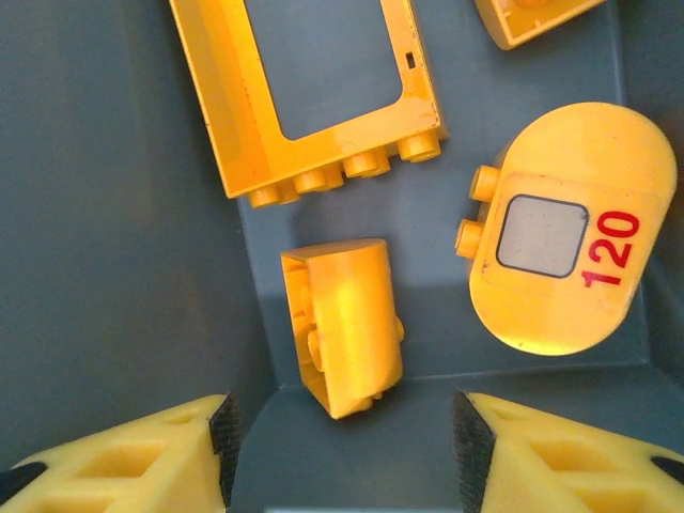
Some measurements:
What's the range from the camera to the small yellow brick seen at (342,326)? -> 11.9 centimeters
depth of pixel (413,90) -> 13.2 centimeters
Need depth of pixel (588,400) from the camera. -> 12.2 centimeters
